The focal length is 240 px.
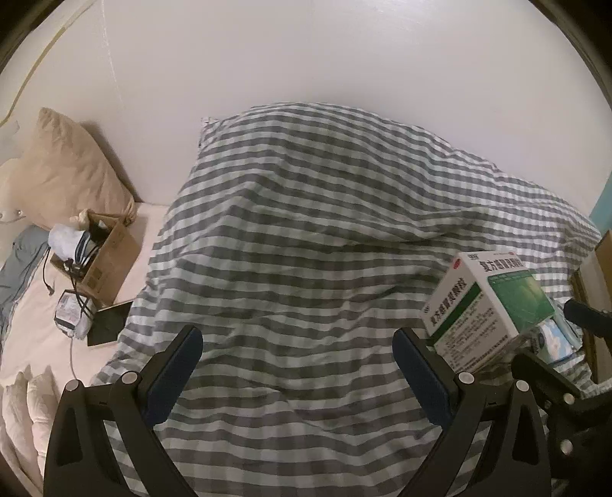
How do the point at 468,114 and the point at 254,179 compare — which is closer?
the point at 254,179

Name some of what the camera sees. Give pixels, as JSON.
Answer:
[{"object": "tan pillow", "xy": [69, 180]}]

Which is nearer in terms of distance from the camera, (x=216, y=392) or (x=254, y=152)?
(x=216, y=392)

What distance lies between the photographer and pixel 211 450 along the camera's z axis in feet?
0.317

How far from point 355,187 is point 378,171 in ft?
0.119

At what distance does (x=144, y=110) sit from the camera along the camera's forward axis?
0.315 m

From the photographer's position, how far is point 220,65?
0.822ft

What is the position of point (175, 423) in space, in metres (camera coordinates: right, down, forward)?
(-0.085, 0.112, 0.117)

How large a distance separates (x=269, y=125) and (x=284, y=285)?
0.169m

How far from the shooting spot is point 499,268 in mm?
129

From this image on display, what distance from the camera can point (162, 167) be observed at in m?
0.426

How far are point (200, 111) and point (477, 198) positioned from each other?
1.463ft

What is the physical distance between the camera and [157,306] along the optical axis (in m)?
0.155

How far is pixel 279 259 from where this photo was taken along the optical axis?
0.205 meters

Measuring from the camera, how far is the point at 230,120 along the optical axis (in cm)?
27.3

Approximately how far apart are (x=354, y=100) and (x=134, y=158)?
0.481 meters

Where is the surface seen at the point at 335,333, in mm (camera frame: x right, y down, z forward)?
(29, 58, 180)
